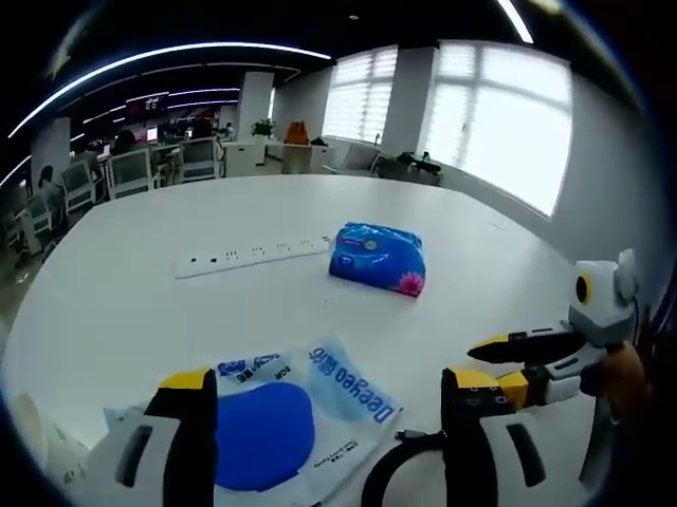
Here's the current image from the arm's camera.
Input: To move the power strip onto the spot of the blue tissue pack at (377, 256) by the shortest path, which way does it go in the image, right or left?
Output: right
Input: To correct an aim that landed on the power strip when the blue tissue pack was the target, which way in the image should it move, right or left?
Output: right
